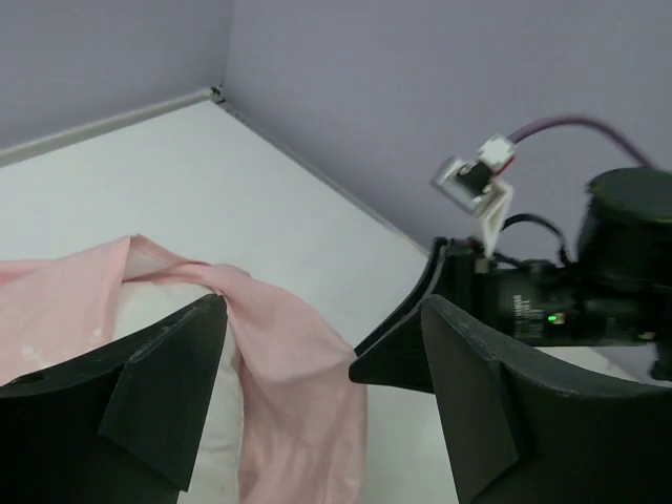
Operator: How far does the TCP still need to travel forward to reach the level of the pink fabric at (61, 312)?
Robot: 4.7 centimeters or so.
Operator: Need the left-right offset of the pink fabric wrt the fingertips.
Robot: For the pink fabric: 16.0 centimeters to the left.
